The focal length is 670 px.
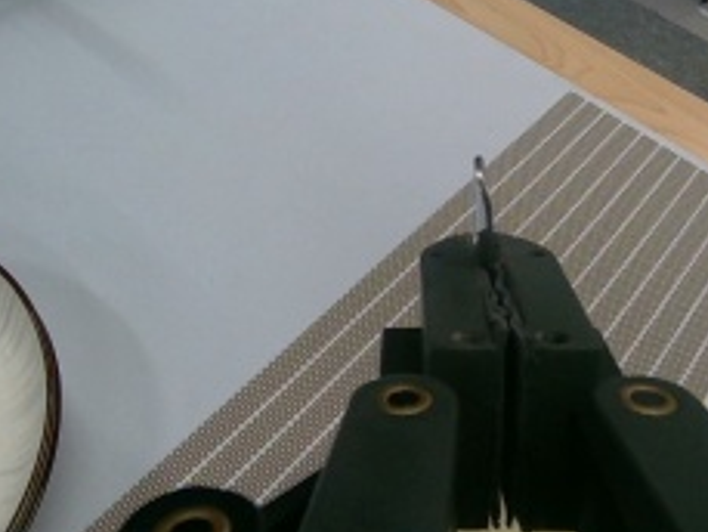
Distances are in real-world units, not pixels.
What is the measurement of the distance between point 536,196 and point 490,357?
0.281 m

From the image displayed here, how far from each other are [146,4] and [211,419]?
272 mm

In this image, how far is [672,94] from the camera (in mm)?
430

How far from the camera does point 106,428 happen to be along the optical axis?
0.883ft

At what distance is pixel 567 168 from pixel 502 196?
1.77 inches

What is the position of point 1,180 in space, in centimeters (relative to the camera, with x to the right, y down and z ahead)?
(-16.6, -4.1, 33.6)

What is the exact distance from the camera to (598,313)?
0.305 meters

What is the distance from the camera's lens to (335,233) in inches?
12.82

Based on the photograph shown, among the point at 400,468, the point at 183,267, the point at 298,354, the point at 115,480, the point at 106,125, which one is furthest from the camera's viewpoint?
the point at 106,125

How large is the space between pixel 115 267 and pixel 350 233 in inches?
4.19

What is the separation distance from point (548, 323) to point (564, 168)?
296 mm

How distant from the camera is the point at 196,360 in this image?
0.938ft

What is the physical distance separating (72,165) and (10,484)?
0.540 ft

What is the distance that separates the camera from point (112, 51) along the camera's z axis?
39.2cm

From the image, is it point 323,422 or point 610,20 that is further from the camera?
point 610,20

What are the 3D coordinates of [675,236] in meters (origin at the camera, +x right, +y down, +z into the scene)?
(0.167, -0.015, 0.334)

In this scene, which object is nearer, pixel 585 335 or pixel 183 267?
pixel 585 335

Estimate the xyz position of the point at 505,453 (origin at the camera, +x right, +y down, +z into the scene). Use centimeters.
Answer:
(1.9, 2.3, 8.3)

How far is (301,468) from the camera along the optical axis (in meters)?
0.262

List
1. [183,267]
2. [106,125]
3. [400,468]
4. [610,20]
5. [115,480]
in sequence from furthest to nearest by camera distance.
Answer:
[610,20], [106,125], [183,267], [115,480], [400,468]

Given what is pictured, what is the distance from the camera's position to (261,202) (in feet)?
1.097

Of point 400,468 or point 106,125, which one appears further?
point 106,125

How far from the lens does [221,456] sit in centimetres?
26.4
